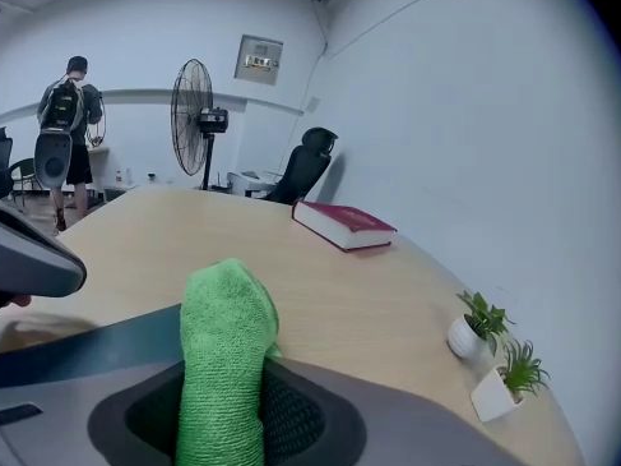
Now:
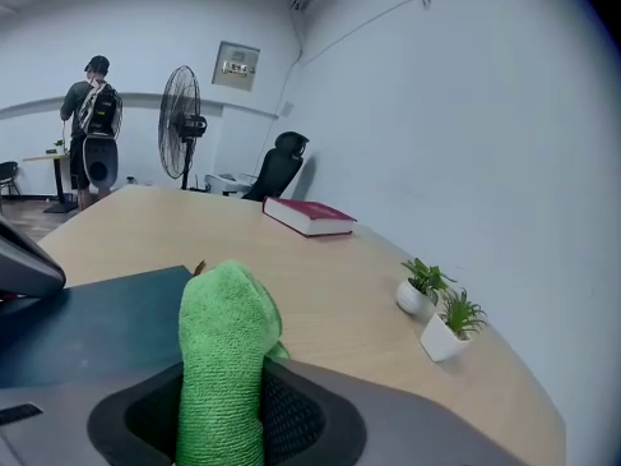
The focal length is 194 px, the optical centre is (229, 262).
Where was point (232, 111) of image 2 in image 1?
[255, 106]
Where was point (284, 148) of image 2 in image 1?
[312, 145]
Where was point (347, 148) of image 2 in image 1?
[380, 147]
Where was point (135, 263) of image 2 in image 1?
[134, 294]
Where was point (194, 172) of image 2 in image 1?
[216, 170]
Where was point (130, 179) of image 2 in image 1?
[151, 176]
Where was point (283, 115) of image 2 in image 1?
[309, 110]
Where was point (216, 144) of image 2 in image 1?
[238, 141]
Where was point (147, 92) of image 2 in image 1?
[167, 88]
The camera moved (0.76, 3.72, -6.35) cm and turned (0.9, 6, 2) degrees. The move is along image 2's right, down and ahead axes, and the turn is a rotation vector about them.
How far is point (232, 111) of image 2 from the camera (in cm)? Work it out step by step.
Same point in image 1: (255, 106)
Lens distortion: too large to triangulate
Estimated depth: about 192.4 cm
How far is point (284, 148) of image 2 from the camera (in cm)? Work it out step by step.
Same point in image 1: (312, 145)
Lens distortion: too large to triangulate
Estimated depth: about 123.0 cm
